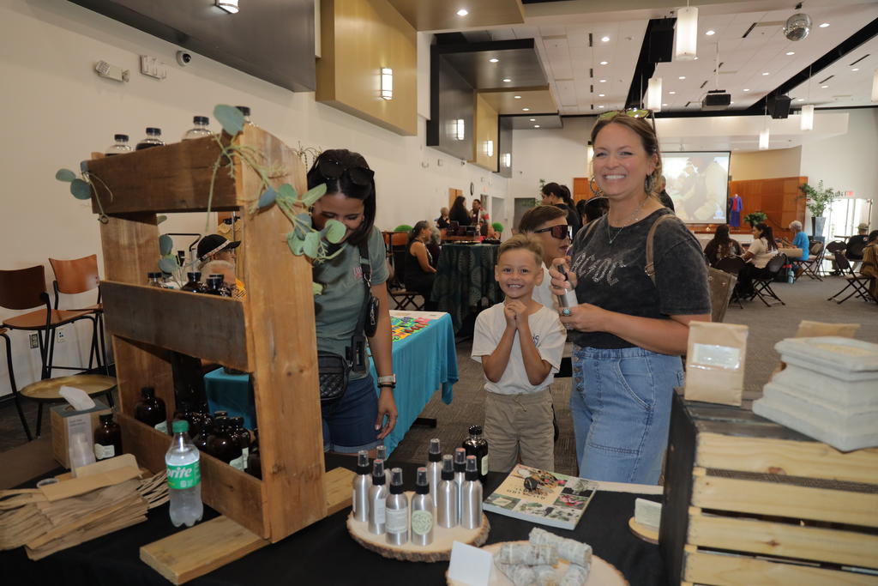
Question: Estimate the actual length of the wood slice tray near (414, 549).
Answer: 25.4 cm

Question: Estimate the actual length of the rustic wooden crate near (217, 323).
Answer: 82.5 cm

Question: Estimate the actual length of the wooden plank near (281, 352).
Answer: 79.3 cm

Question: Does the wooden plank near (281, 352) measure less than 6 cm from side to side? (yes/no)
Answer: No

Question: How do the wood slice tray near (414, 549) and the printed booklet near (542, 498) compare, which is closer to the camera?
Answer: The wood slice tray

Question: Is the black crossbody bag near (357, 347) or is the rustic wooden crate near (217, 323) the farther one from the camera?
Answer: The black crossbody bag

